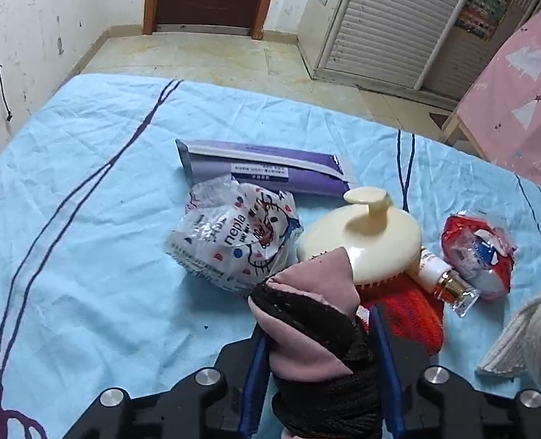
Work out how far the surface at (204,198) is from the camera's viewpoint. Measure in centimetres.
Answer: About 16.4 cm
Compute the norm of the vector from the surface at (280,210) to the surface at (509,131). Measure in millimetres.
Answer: About 1563 mm
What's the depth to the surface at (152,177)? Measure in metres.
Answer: About 0.193 m
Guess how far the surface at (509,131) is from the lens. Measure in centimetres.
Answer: About 118.1 cm
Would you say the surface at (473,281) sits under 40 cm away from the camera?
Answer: Yes
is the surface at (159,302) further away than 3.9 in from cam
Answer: Yes
